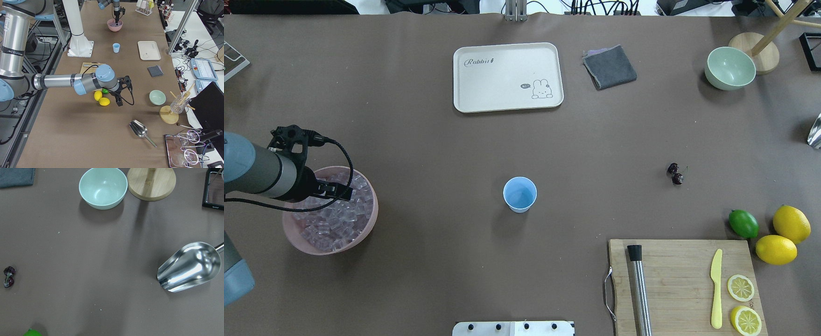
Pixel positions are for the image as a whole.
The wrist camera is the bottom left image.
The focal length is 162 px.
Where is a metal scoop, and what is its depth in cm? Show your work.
Position in the image: (189, 267)
Edge pixels: (185, 245), (199, 285)
Apparent span = sqrt((199 - 185)^2 + (285 - 245)^2) = 42 px
Actual span: about 9.9 cm
Distance = focal length * actual span / apparent span = 162 * 9.9 / 42 = 38.2 cm
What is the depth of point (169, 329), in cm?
38.0
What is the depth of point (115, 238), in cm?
45.7
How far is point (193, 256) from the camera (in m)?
0.397
